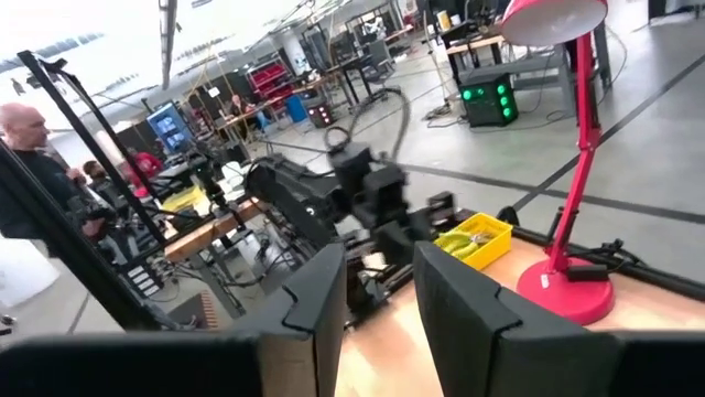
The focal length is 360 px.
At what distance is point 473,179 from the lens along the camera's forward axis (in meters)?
2.942

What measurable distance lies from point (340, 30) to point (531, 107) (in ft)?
11.360

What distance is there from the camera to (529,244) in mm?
771

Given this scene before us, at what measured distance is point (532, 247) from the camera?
76.2 cm

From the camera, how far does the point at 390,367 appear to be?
0.648m

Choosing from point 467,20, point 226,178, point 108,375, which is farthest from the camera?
point 467,20

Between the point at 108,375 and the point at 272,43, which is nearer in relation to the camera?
the point at 108,375

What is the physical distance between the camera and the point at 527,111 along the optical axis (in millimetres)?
3678

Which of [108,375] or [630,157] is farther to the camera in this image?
[630,157]

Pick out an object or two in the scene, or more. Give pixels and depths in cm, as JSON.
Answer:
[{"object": "punches", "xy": [474, 238], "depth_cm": 80.8}]

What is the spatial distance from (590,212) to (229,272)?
255.8 cm

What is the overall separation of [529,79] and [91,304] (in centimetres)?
520.2

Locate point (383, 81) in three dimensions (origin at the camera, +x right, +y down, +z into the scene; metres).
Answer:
(0.603, -2.073, 6.458)

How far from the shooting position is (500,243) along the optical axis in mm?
774

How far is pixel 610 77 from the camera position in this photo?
3.499 m

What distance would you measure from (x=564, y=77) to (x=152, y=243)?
3490mm

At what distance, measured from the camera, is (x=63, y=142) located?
3452mm

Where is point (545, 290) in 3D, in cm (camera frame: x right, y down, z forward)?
(34.1, 16.5, 62.0)
